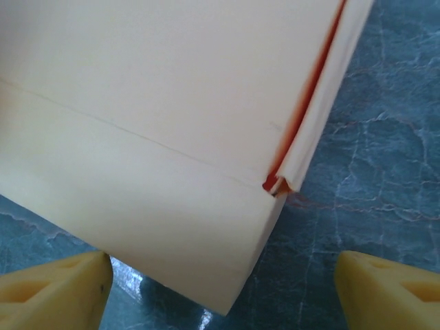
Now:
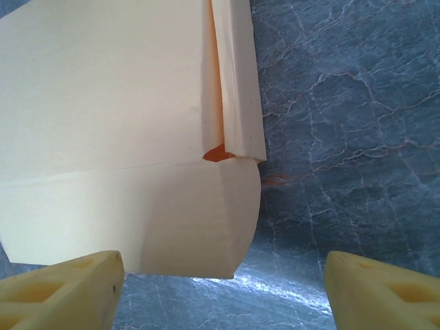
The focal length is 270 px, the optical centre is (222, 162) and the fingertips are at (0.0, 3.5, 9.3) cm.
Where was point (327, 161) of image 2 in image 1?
[354, 202]
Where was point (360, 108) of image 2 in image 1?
[409, 163]
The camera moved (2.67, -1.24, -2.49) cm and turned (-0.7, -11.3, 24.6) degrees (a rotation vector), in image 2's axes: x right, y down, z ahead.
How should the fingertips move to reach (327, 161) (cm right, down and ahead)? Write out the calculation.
In image 1: (354, 202)
Lens distortion: small
With the camera's turn undone = (354, 202) rotated by (0.7, 11.3, -24.6) degrees = (431, 125)
Disparity in x = 431 − 327 = 104 px
Pixels from centre = 431 − 222 = 209 px
Depth = (focal length × move right − pixels from centre × move ahead) ÷ disparity = (270 × 2.67 − 209 × (-2.49)) ÷ 104 = (720.9 − (-520.41)) ÷ 104 = 1241.31 ÷ 104 = 11.9 cm
Right of the camera = (x − centre x) × depth ÷ focal length = (327 − 222) × 11.9 ÷ 270 = 4.6 cm
Down from the camera = (y − centre y) × depth ÷ focal length = (161 − 162) × 11.9 ÷ 270 = 0.0 cm
From the fingertips = (right, down, depth) − fingertips = (4.6, 0.0, 11.9) − (0.0, 3.5, 9.3) = (4.6, -3.5, 2.6) cm
Would the fingertips close on that exact spot? no
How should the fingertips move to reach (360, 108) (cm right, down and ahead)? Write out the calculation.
In image 1: (409, 163)
Lens distortion: small
With the camera's turn undone = (409, 163) rotated by (0.7, 11.3, -24.6) degrees = (479, 55)
Disparity in x = 479 − 360 = 119 px
Pixels from centre = 479 − 222 = 257 px
Depth = (focal length × move right − pixels from centre × move ahead) ÷ disparity = (270 × 2.67 − 257 × (-2.49)) ÷ 119 = (720.9 − (-639.93)) ÷ 119 = 1360.83 ÷ 119 = 11.4 cm
Right of the camera = (x − centre x) × depth ÷ focal length = (360 − 222) × 11.4 ÷ 270 = 5.8 cm
Down from the camera = (y − centre y) × depth ÷ focal length = (108 − 162) × 11.4 ÷ 270 = -2.3 cm
From the fingertips = (right, down, depth) − fingertips = (5.8, -2.3, 11.4) − (0.0, 3.5, 9.3) = (5.8, -5.8, 2.1) cm
Would the fingertips close on that exact spot? no
